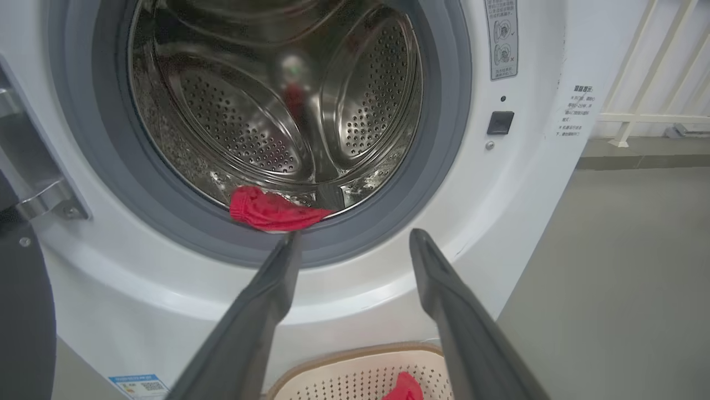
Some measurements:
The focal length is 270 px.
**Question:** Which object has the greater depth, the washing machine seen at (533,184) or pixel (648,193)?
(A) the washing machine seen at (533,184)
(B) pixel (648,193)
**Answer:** B

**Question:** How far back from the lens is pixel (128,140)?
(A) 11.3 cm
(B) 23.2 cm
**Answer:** B

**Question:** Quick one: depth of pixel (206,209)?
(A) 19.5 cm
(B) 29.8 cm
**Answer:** B

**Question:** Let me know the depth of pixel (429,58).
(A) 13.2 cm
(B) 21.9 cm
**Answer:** B

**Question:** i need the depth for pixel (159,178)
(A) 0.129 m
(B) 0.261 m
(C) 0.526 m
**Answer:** B

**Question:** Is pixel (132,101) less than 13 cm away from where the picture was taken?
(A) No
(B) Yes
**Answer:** A

